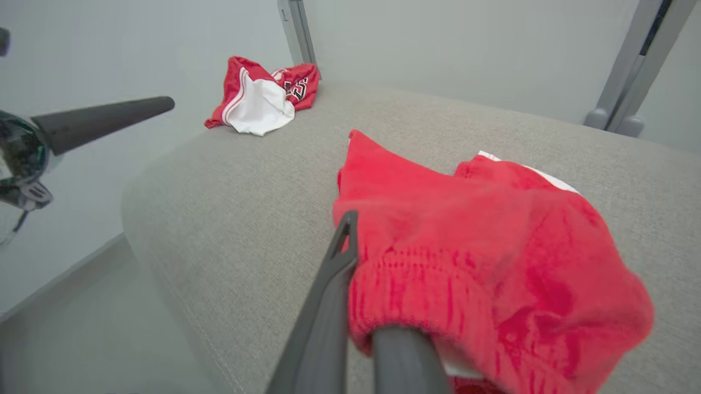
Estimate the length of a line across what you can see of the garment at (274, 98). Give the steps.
Physical size ≈ 15.8 cm
Opposite edges: (224, 93), (313, 102)
Size in pixels = √((313 - 224)² + (102 - 93)²) = 89 px
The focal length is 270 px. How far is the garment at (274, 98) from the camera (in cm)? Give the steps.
Depth = focal length · physical size / size in pixels = 270 · 15.8 / 89 = 47.9 cm
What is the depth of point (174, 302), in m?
0.28
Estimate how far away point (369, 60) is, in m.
0.94
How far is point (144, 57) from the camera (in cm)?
67.8
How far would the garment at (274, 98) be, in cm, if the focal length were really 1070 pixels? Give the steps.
Depth = focal length · physical size / size in pixels = 1070 · 15.8 / 89 = 190.0 cm
